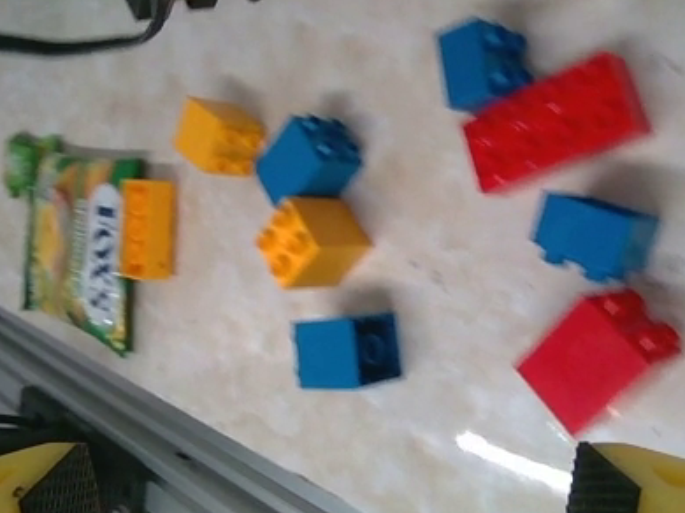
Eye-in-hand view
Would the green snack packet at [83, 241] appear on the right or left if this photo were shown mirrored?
Right
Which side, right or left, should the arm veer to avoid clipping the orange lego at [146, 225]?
Right
